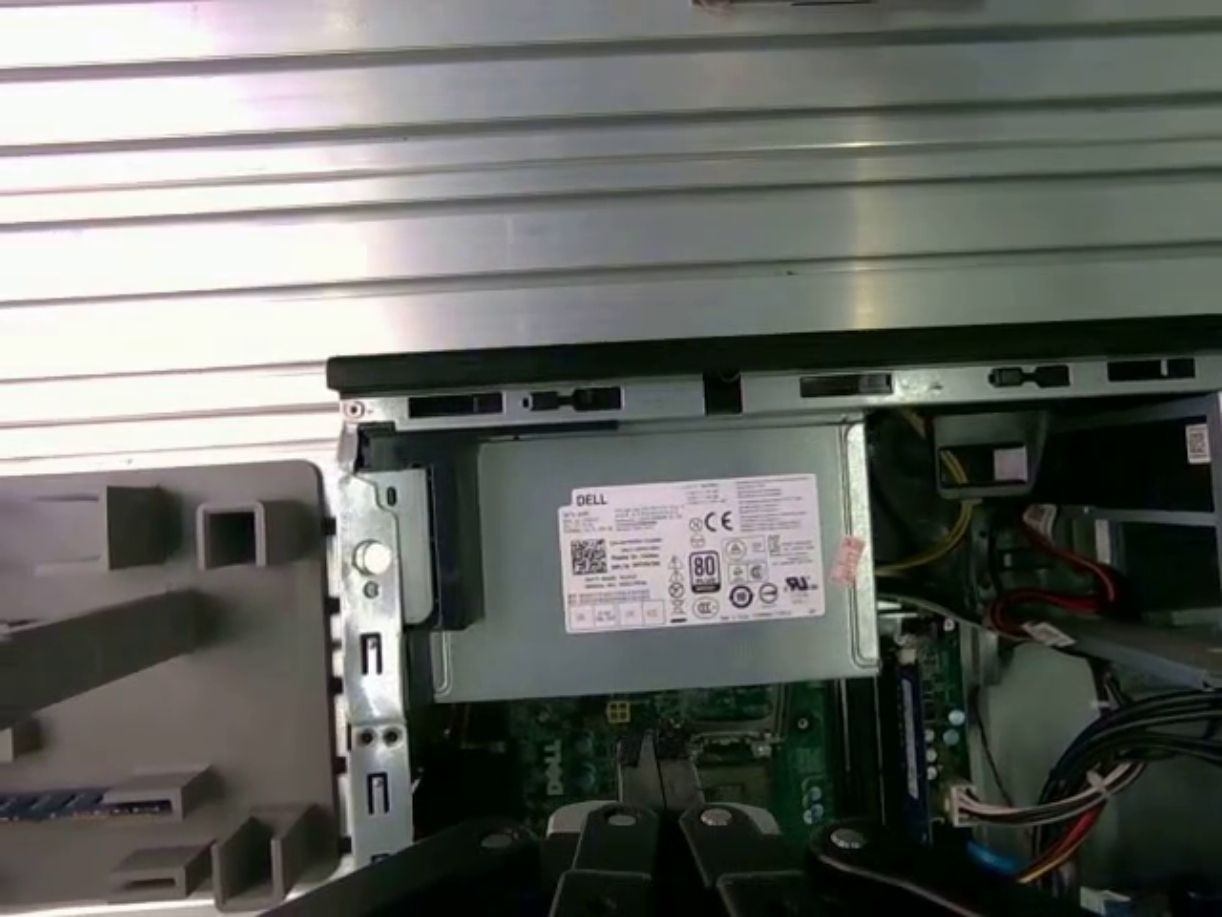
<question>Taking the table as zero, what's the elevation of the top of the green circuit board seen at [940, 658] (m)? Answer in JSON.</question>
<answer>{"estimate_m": 0.023}</answer>
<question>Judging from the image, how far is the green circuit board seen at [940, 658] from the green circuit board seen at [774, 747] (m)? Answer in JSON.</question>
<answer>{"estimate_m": 0.092}</answer>
